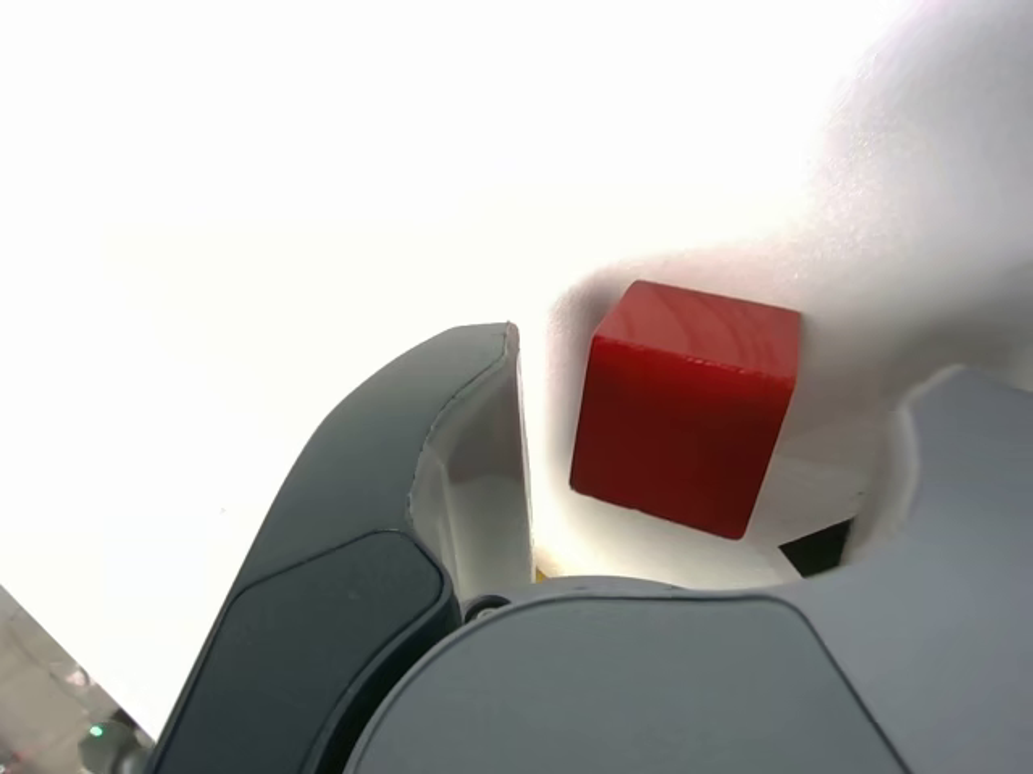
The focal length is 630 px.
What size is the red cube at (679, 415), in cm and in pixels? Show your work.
Physical size: about 5.4 cm
Edges: (655, 514), (710, 293)
Size in pixels = sqrt((710 - 655)^2 + (514 - 293)^2) = 228 px
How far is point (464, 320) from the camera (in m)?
0.186
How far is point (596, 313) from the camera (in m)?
0.169
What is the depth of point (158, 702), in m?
0.409
